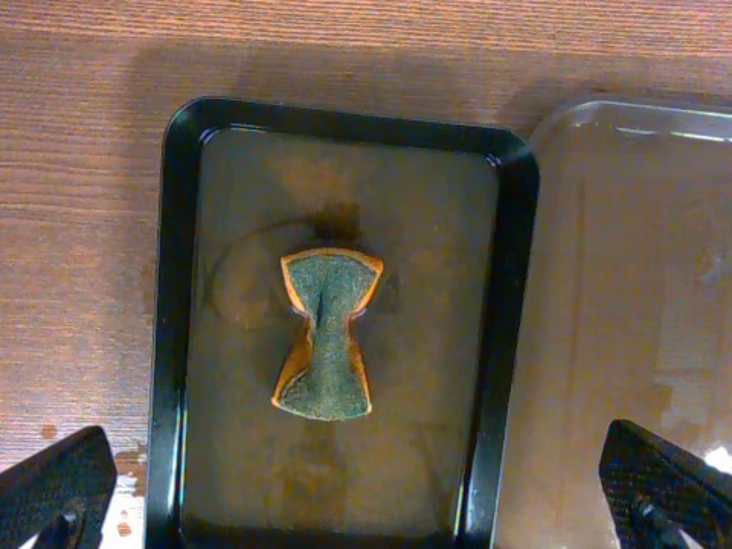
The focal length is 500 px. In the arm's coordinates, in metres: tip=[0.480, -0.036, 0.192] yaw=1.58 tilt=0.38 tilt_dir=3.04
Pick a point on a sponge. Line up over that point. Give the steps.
Sponge: at (331, 275)
Where the gripper would land: (345, 314)
Error right in the image: about -0.007 m
Error up in the image: about 0.021 m
Image right, in the arm's axes = (cos(yaw), sin(yaw)) = (cos(1.58), sin(1.58)) = (-0.009, 1.000)
Image up, in the arm's axes = (-sin(yaw), cos(yaw)) = (-1.000, -0.009)
Move = error right * image right + error up * image up = -0.007 * (-0.009, 1.000) + 0.021 * (-1.000, -0.009) = (-0.021, -0.007) m
New position = tip + move = (0.480, -0.036) + (-0.021, -0.007) = (0.459, -0.043) m
Length of the move = sqrt((-0.021)^2 + (-0.007)^2) = 0.022 m
Lined up to begin with (within 0.02 m)? 0.022 >= 0.02, so no
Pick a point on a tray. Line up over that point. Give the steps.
Tray: at (436, 174)
Where the gripper would land: (345, 314)
Error right in the image: about 0.054 m
Error up in the image: about 0.078 m
Image right, in the arm's axes = (cos(yaw), sin(yaw)) = (cos(1.58), sin(1.58)) = (-0.009, 1.000)
Image up, in the arm's axes = (-sin(yaw), cos(yaw)) = (-1.000, -0.009)
Move = error right * image right + error up * image up = 0.054 * (-0.009, 1.000) + 0.078 * (-1.000, -0.009) = (-0.078, 0.053) m
New position = tip + move = (0.480, -0.036) + (-0.078, 0.053) = (0.402, 0.017) m
Length of the move = sqrt((-0.078)^2 + 0.053^2) = 0.094 m
Lined up to begin with (within 0.02 m)? 0.094 >= 0.02, so no
